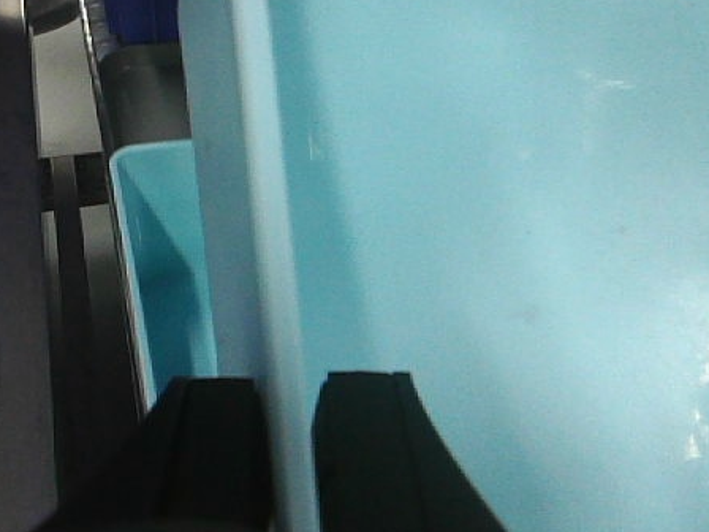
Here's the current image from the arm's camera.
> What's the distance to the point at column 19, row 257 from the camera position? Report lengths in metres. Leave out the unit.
0.446
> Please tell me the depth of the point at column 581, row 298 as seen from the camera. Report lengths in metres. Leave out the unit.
0.210
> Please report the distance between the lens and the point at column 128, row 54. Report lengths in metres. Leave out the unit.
0.637
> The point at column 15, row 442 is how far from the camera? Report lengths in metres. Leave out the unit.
0.365
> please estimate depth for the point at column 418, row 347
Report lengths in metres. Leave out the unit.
0.205
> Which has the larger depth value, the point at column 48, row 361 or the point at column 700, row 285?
point at column 48, row 361
